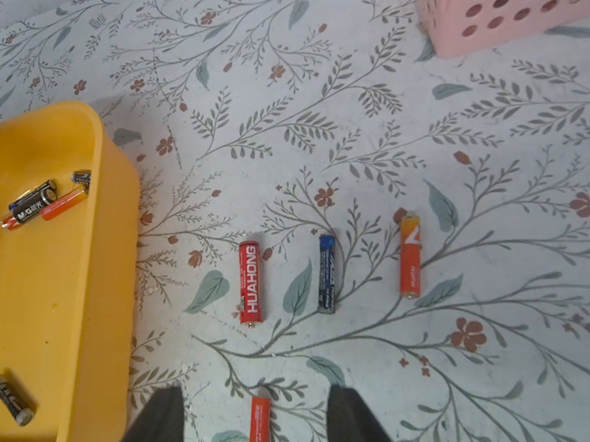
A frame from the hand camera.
lateral gap from the fingertips to the orange battery seen at (410, 224): right: 3.5 inches
fingers to the orange battery seen at (410, 224) forward along the approach axis: 4.9 inches
Euclidean distance to the red battery seen at (248, 249) from fingertips: 5.7 inches
